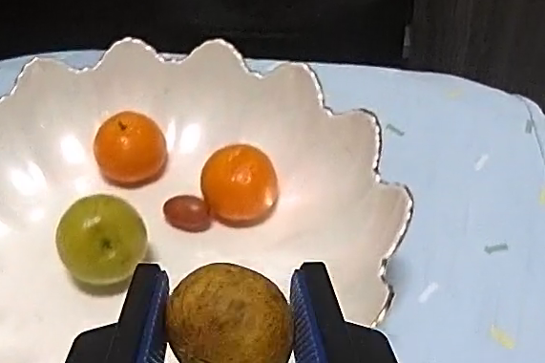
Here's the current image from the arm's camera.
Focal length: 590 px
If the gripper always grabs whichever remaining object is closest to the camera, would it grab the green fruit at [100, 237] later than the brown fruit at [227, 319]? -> yes
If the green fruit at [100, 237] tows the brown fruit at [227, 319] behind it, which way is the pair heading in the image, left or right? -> left
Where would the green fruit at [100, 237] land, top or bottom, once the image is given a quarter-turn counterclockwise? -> bottom
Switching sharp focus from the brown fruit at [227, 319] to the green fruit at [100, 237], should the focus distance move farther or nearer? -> farther
